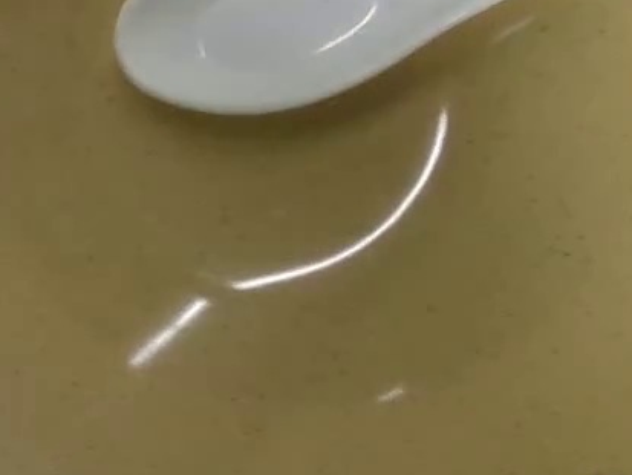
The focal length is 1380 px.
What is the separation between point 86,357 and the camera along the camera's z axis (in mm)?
290

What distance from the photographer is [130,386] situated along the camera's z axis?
0.954 feet

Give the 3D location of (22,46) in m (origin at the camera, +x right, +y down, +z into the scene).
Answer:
(-0.064, -0.042, 0.298)

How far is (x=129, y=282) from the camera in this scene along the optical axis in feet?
1.000

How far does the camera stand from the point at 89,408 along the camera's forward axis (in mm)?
283

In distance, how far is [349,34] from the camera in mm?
300

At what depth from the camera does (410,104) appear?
316 millimetres

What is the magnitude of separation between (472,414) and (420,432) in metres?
0.011

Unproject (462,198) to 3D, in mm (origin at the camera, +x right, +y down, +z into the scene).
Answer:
(31, -8, 308)

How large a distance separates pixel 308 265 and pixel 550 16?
0.074 meters

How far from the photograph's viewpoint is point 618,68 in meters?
0.290

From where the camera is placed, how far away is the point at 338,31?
0.986 feet

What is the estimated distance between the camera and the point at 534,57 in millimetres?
303

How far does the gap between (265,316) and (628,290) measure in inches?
3.03

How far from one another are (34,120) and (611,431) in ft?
0.445

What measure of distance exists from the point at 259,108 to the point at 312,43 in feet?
0.060

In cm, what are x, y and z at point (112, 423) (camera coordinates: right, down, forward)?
(-4.2, 3.9, 28.3)

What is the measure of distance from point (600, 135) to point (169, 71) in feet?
0.300
